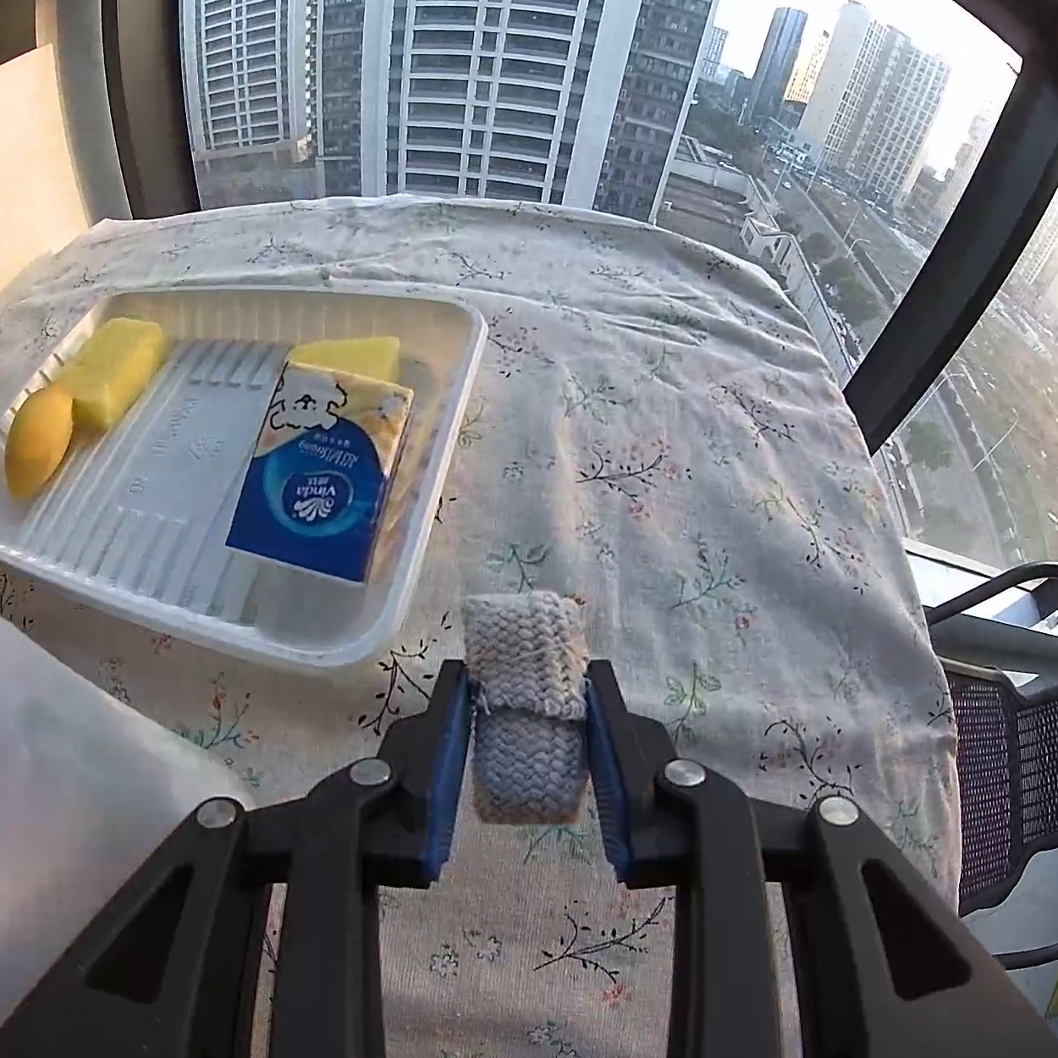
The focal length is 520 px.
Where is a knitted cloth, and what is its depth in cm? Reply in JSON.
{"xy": [525, 643], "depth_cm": 11.1}
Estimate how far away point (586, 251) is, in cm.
35.7
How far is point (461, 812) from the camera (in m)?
0.155
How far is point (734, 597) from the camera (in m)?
0.212
